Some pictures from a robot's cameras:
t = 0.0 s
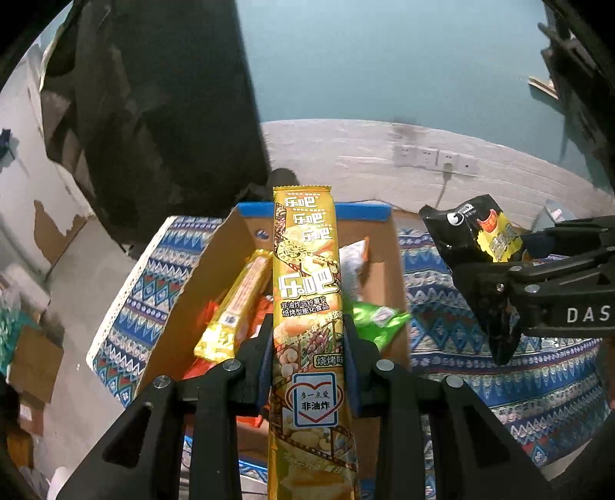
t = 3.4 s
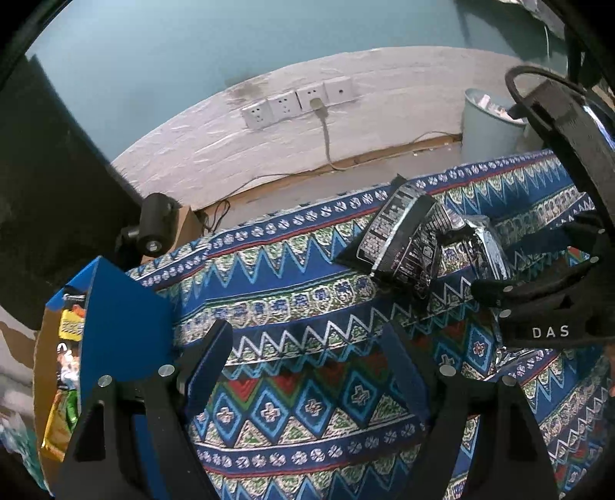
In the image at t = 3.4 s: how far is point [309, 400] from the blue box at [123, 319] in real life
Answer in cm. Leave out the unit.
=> 17.3
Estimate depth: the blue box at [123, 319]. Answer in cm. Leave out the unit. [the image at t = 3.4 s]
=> 15.8
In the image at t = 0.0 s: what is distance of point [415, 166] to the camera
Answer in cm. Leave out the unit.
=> 77.9
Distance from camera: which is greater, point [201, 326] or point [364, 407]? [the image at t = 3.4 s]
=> point [201, 326]
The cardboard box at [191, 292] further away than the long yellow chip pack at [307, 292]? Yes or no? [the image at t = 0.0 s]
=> yes
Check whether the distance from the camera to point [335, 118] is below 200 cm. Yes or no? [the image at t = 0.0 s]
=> yes
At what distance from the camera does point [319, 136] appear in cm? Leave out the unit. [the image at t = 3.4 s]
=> 69.8
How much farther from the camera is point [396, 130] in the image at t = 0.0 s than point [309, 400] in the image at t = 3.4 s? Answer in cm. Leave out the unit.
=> 54.1
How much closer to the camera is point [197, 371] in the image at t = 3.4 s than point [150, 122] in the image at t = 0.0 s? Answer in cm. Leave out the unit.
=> 28.9
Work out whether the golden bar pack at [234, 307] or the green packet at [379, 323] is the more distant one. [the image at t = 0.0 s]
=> golden bar pack
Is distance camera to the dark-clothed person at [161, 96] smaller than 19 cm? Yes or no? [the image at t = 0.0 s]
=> no
